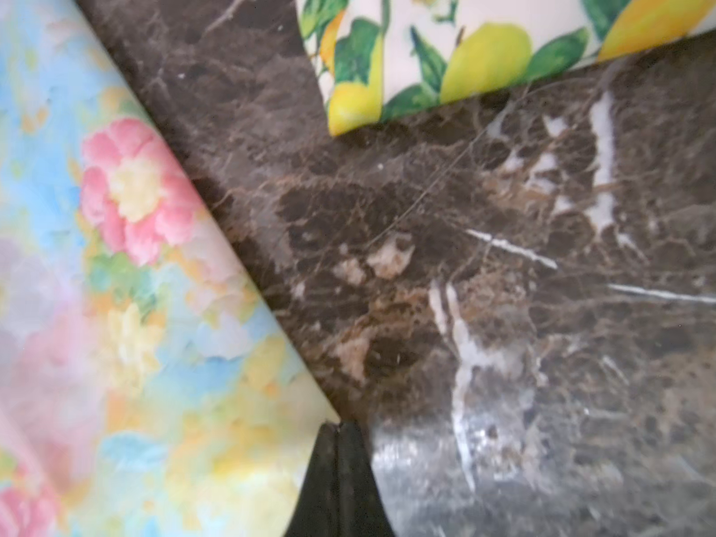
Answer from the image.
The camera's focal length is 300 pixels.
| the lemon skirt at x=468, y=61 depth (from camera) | 7.6 cm |
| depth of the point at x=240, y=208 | 10.7 cm |
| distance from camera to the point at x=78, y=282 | 10.5 cm |
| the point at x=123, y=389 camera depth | 10.7 cm |
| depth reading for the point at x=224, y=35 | 10.2 cm |
